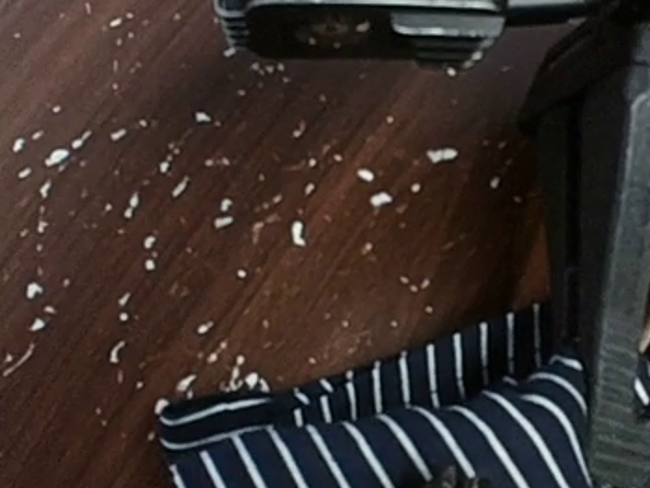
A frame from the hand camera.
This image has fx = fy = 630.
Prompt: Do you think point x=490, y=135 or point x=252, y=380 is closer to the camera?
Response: point x=252, y=380

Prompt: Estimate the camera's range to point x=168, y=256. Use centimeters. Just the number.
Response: 16.4

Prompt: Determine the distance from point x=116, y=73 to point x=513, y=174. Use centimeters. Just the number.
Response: 12.5

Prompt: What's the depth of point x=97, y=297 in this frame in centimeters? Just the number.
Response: 16.0

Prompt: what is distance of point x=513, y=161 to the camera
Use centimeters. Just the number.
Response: 17.3

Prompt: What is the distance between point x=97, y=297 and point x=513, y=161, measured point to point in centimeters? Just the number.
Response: 12.1

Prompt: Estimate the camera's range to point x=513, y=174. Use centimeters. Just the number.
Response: 17.1

